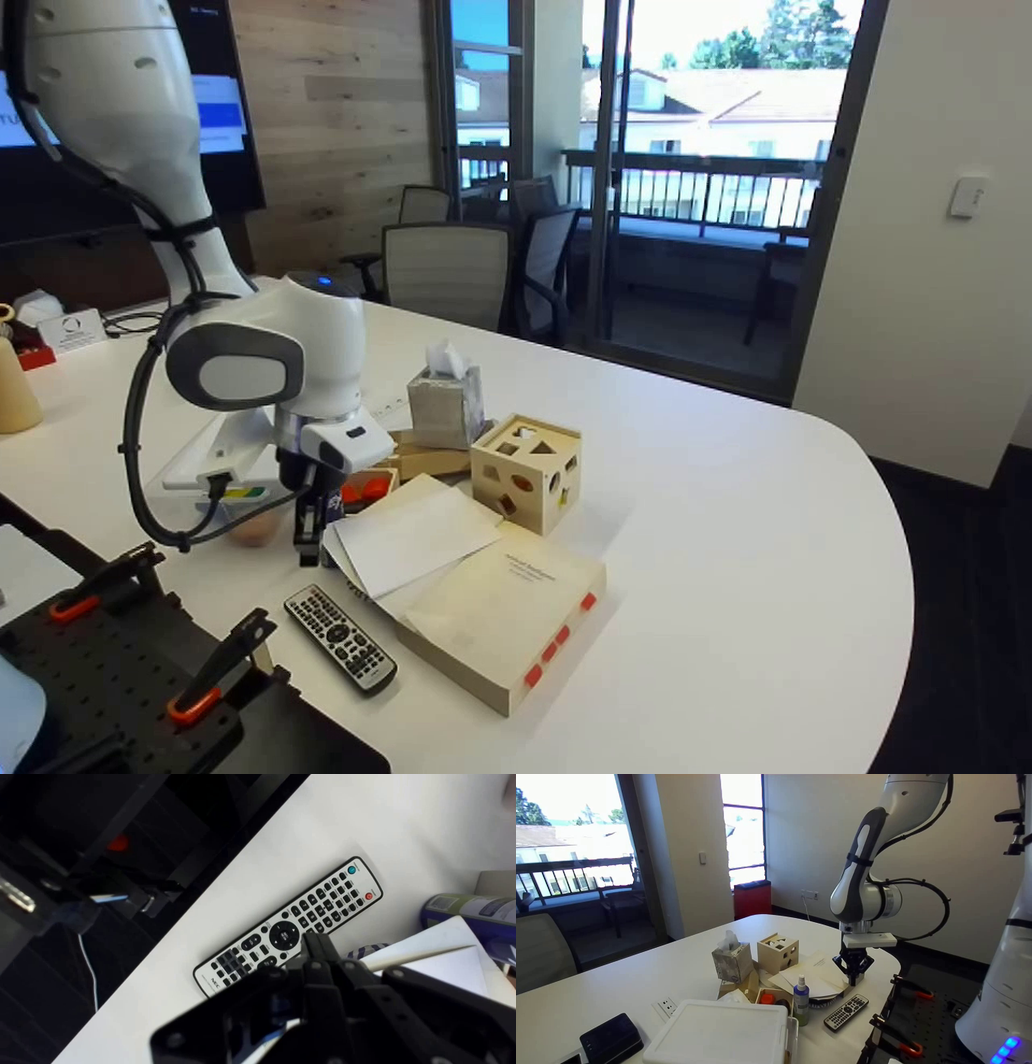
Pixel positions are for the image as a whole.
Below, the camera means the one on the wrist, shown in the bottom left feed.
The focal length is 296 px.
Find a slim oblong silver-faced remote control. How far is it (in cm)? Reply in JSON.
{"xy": [286, 929], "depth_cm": 30.5}
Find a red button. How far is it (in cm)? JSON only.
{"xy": [368, 896], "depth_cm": 30.0}
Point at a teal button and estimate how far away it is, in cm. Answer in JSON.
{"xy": [351, 870], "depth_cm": 29.7}
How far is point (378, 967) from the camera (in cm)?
25.8
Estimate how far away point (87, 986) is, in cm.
101.4
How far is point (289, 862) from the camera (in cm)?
30.3
